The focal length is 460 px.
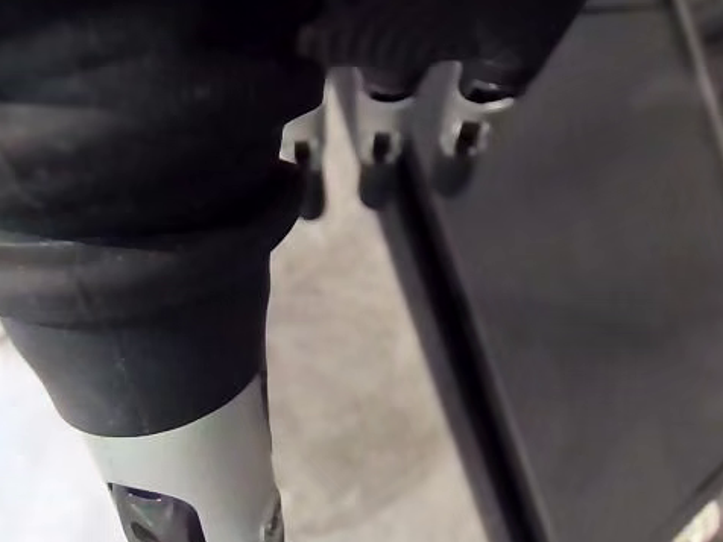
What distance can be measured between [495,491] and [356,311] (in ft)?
0.462

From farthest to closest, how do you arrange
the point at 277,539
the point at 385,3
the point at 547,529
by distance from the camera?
the point at 547,529, the point at 277,539, the point at 385,3

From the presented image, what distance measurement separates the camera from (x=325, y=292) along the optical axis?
0.241m

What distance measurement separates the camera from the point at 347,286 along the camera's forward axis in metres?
0.247

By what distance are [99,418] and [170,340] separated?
1.5 cm

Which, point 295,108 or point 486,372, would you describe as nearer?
point 295,108

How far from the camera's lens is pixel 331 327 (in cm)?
24.1

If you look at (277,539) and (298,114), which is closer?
(298,114)

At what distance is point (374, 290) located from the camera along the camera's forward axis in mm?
254

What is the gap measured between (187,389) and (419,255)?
219mm

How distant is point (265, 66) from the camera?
4.8 cm

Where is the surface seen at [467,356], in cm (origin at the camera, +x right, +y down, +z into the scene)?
(6.3, 5.1, 28.0)

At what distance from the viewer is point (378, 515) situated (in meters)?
0.245

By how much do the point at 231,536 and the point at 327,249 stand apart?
0.178 m

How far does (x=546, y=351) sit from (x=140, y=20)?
12.44 inches

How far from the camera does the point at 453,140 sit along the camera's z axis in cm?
15.3

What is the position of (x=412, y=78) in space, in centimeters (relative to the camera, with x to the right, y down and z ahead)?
(1.4, -5.5, 12.9)

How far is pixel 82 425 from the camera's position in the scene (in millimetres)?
60

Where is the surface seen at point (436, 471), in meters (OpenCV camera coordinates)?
(0.042, 0.112, 0.263)

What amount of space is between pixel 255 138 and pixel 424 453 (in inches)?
9.62

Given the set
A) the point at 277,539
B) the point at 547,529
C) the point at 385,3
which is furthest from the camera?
the point at 547,529

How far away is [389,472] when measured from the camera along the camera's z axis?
9.81 inches

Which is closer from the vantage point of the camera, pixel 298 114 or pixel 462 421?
pixel 298 114
